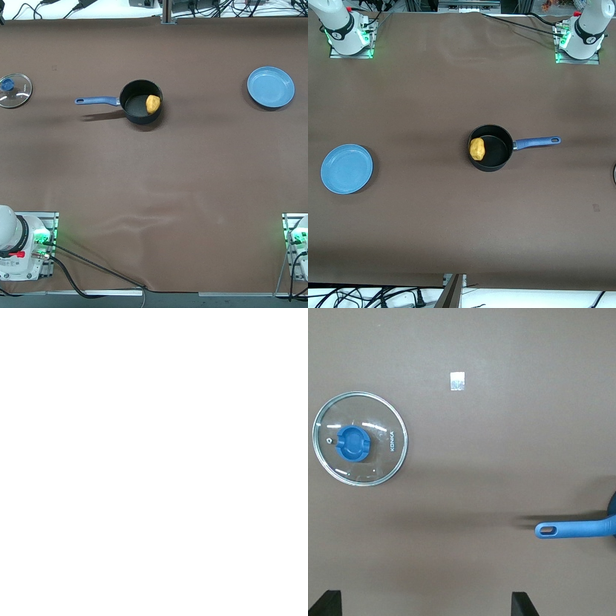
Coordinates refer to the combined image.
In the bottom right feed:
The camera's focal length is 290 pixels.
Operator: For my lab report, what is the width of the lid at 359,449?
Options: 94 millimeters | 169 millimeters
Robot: 169 millimeters
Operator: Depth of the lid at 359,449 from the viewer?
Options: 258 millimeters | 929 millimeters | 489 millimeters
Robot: 489 millimeters
